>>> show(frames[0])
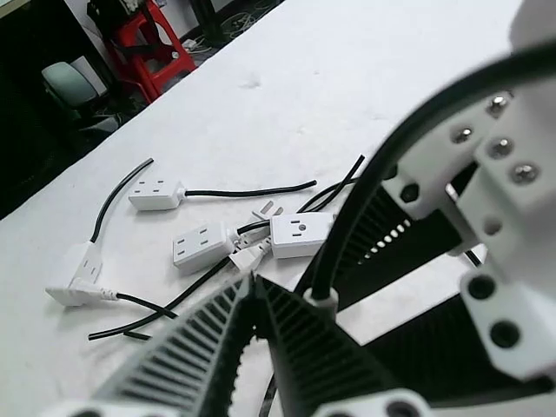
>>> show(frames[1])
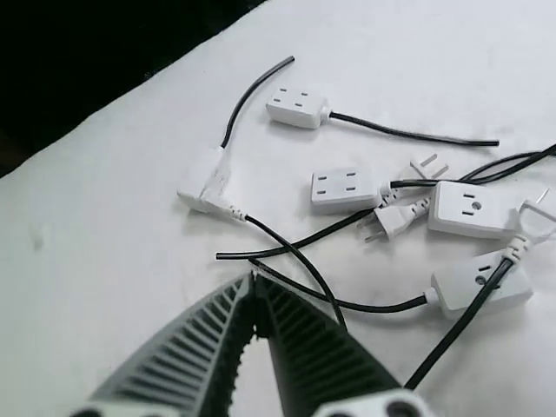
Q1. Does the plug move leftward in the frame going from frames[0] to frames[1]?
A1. No

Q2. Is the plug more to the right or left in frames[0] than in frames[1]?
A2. Left

